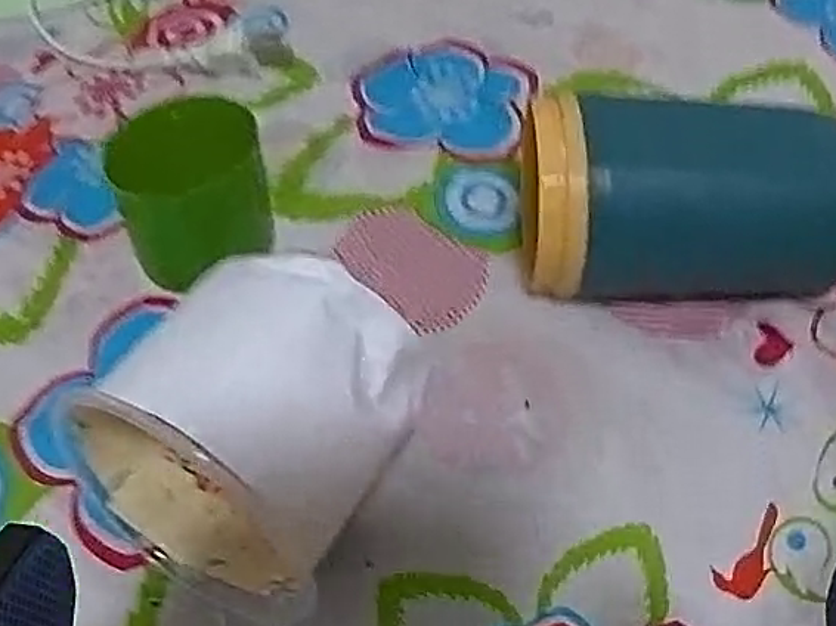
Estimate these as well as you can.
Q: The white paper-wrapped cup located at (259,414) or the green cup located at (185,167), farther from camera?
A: green cup
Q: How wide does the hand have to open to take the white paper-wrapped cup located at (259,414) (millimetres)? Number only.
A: 64
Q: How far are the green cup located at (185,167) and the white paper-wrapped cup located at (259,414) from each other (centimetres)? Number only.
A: 13.5
